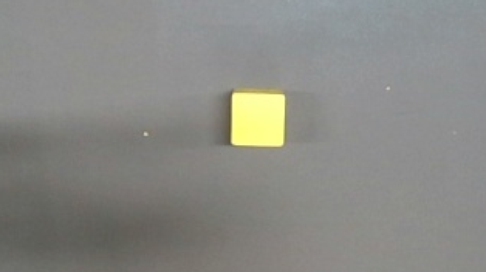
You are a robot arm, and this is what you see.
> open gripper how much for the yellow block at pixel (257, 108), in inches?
2.0 in
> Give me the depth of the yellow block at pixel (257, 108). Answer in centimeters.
55.9 cm
